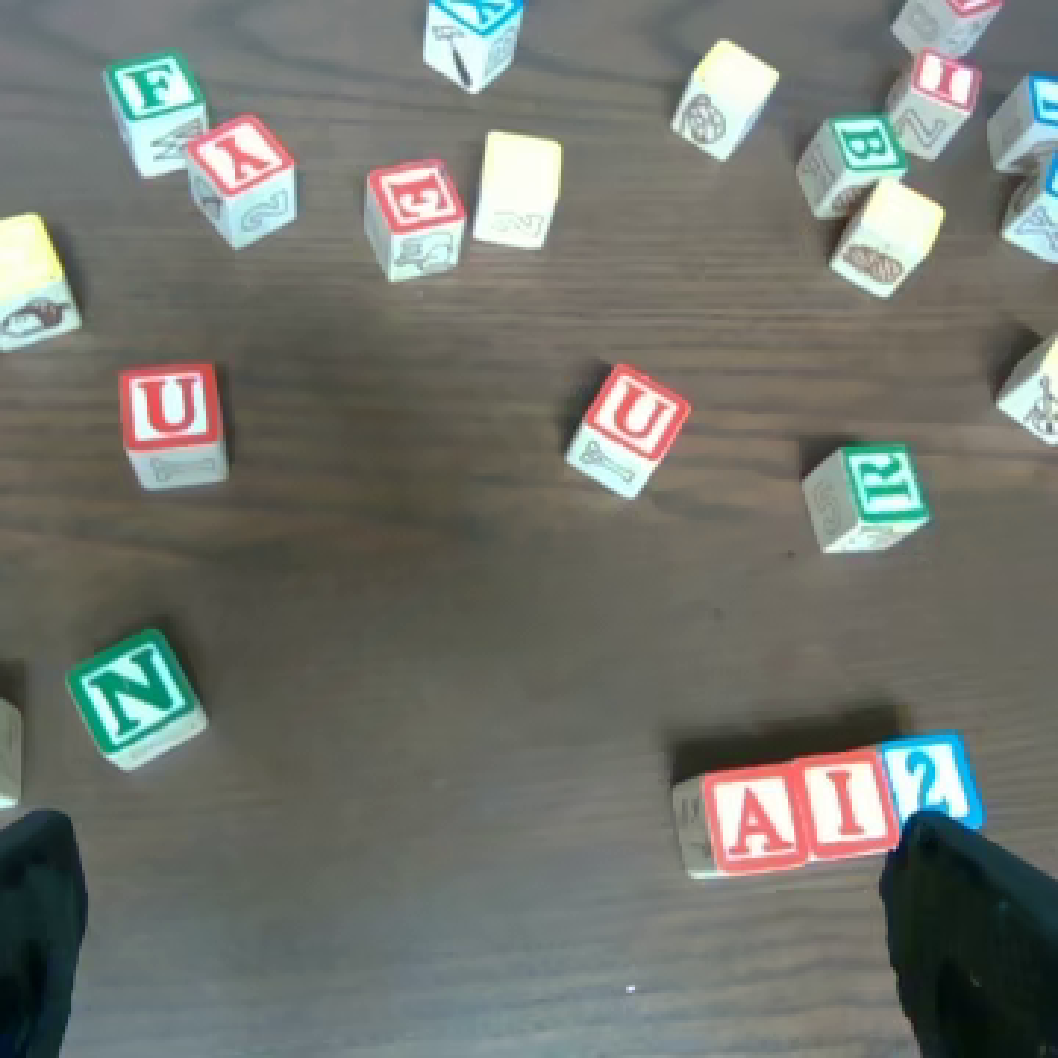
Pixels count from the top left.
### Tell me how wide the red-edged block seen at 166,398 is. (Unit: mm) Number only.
31

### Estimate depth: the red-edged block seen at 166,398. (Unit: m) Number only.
0.312

